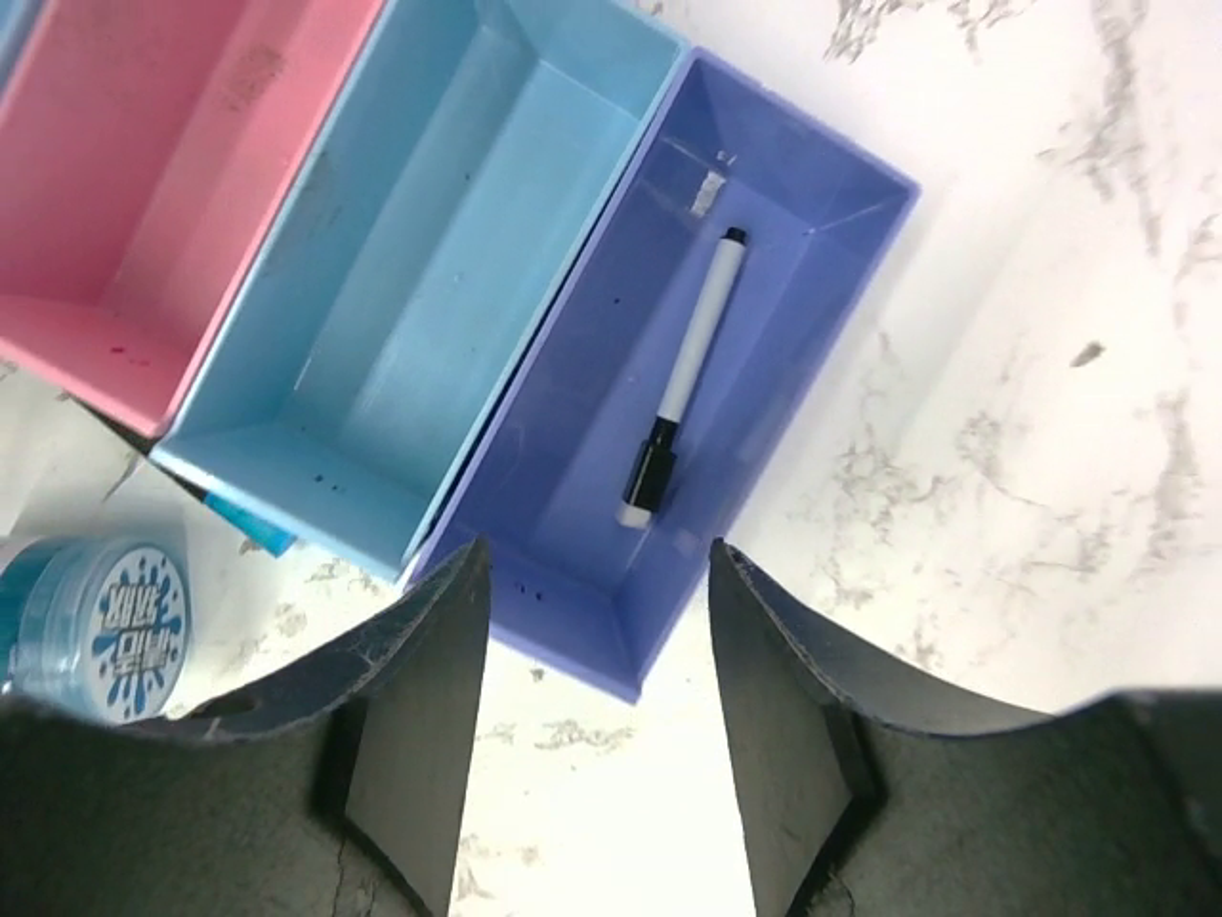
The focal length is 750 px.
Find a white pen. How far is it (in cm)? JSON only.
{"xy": [655, 463], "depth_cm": 26.8}
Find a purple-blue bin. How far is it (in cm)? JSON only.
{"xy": [592, 593], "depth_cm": 28.0}
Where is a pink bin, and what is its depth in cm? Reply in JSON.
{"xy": [163, 119], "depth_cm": 24.4}
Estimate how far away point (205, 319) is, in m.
0.266
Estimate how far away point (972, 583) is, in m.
0.295
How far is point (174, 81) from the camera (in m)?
0.241
